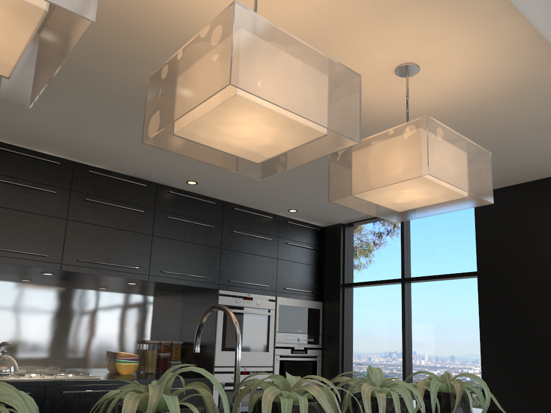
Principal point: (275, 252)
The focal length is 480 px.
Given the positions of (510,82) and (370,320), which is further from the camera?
(370,320)

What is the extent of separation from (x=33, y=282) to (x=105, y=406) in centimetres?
128

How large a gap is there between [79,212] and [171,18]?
213cm

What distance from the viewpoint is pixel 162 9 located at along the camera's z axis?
201cm

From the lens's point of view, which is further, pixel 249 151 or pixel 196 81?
pixel 249 151

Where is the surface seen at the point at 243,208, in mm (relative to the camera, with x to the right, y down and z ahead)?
(-325, -443, 4821)

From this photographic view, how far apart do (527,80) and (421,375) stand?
286cm

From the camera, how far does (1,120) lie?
3120 mm

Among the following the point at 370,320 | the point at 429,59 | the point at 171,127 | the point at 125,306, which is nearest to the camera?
the point at 171,127

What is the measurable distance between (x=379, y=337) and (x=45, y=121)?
3570 millimetres

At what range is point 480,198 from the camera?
2143 millimetres

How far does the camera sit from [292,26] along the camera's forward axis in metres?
2.09

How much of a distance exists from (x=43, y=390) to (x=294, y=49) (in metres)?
3.09

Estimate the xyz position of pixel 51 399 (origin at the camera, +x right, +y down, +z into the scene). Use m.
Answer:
(-1.63, 1.08, 3.46)

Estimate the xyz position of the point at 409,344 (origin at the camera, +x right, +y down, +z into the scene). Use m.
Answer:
(1.29, 0.90, 4.60)

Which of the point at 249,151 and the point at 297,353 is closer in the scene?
the point at 249,151

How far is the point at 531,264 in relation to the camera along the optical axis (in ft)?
12.3

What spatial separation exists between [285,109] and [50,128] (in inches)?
95.2

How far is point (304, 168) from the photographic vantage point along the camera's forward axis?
3757 mm

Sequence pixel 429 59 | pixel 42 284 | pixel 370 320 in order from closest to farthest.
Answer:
pixel 429 59
pixel 42 284
pixel 370 320

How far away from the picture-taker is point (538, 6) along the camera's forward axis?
209 cm

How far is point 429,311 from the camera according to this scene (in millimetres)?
4483

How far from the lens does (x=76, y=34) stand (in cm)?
114
